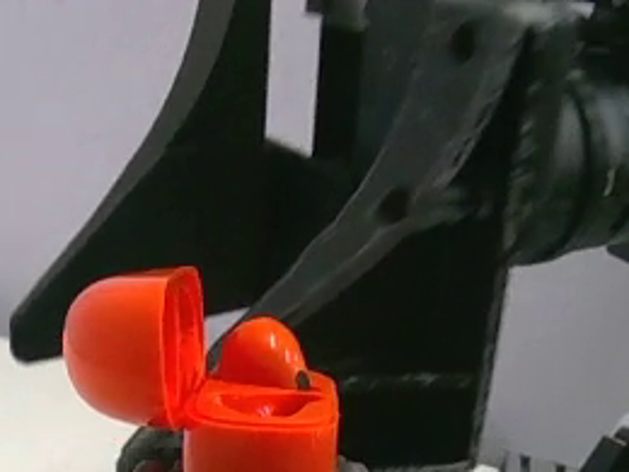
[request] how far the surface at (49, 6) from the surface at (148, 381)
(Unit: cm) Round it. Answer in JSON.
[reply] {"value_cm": 74}
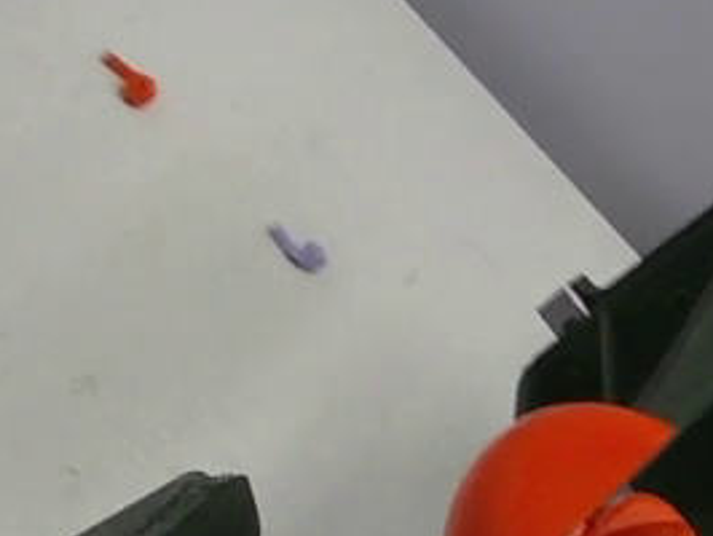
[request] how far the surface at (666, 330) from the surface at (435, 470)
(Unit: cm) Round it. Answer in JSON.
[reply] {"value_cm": 33}
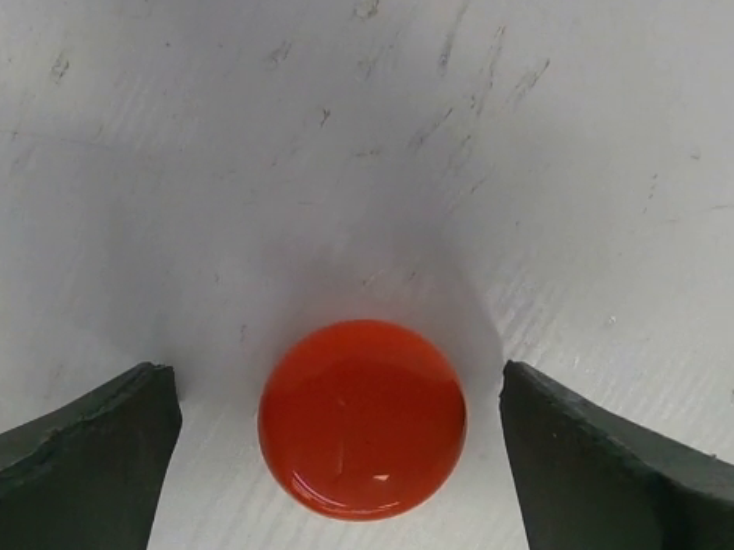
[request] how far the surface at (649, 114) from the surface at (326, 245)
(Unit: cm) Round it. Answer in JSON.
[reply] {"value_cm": 8}
